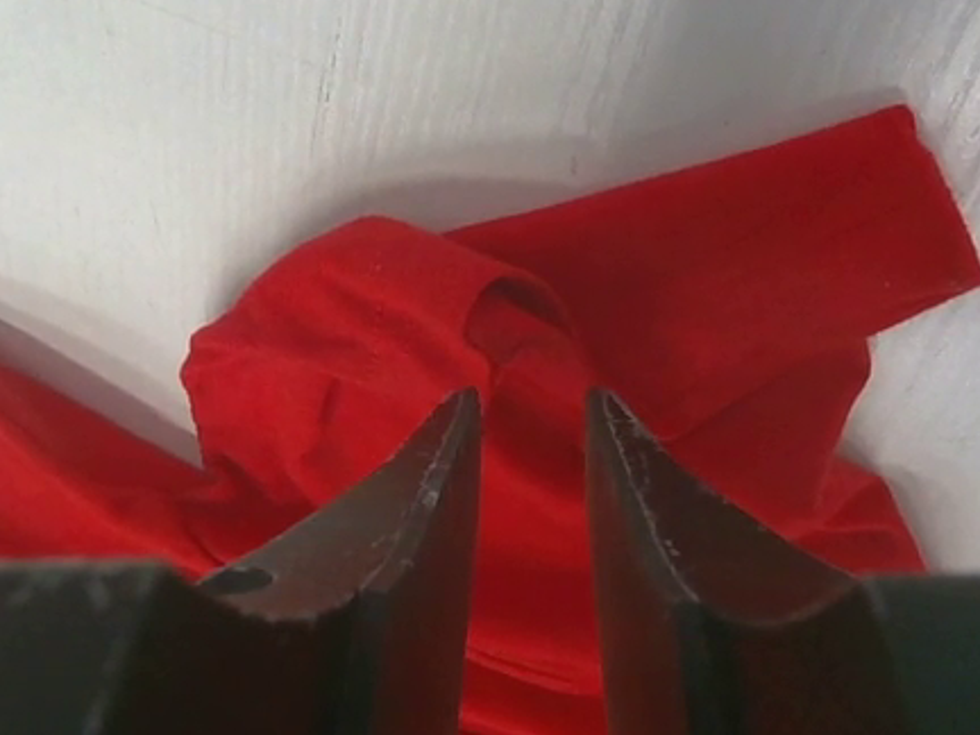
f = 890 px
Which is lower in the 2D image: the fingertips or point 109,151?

the fingertips

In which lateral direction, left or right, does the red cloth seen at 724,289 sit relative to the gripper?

right

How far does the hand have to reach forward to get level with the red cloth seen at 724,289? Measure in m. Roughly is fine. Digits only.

0.02

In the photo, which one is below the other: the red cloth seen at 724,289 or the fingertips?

the fingertips

